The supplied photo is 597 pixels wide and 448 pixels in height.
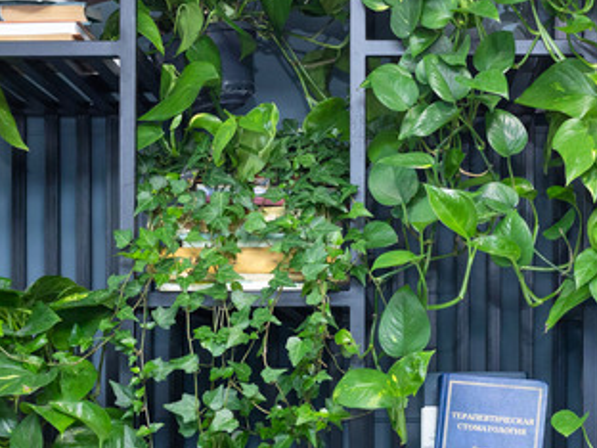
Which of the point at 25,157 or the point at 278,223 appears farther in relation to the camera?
the point at 25,157

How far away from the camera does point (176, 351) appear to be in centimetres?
221

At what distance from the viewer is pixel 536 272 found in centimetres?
219

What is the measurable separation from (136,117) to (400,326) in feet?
1.73

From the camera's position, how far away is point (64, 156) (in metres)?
2.29

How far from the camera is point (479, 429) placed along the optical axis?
5.61 ft

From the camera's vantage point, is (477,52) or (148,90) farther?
(148,90)

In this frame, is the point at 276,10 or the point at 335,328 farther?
the point at 276,10

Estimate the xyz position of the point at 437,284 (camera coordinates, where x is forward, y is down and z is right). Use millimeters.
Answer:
(2191, 119, 273)

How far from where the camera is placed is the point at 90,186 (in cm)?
227

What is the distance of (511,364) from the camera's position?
7.18ft

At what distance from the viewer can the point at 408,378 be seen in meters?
1.59

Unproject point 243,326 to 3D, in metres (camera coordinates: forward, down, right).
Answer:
(1.63, 0.15, -0.08)

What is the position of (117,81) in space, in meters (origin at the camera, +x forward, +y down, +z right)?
(2.03, -0.25, -0.32)

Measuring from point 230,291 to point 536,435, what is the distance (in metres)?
0.52

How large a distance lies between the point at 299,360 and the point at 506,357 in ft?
2.28

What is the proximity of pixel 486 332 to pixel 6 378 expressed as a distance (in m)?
0.94

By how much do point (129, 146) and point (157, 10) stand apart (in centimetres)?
39

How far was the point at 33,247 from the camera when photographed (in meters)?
2.29

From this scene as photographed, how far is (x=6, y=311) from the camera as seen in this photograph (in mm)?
1729

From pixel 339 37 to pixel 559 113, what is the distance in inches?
23.4
